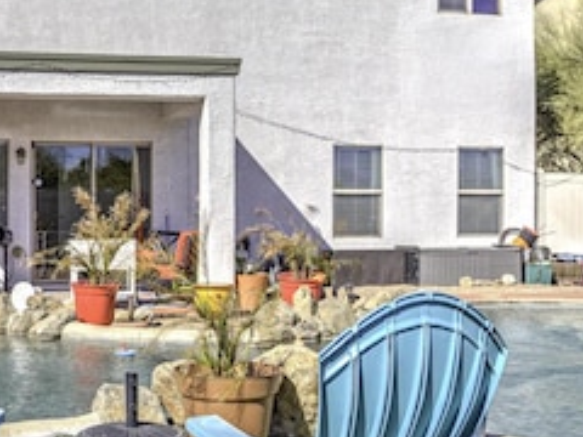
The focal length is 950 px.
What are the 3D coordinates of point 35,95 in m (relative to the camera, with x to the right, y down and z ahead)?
(-3.56, -1.71, 12.94)

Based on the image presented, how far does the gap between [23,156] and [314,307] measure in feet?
22.1

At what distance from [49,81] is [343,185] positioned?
606 centimetres

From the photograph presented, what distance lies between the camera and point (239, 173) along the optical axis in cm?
1624

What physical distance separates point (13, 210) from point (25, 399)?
8.55m

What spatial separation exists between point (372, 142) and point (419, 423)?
14.0m

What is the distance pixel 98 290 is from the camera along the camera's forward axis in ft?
36.8

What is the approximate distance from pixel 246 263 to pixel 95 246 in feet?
9.83

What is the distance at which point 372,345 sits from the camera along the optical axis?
336cm

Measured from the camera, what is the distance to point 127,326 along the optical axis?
11447 millimetres

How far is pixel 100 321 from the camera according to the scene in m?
11.3

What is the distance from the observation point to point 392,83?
17380 mm

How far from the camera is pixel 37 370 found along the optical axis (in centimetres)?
901

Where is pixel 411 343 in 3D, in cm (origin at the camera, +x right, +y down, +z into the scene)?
(41, 44, 342)

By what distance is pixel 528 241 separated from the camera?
17.9 meters

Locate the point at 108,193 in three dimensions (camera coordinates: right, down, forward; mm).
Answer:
(-3202, -446, 16380)

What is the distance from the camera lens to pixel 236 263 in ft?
50.0
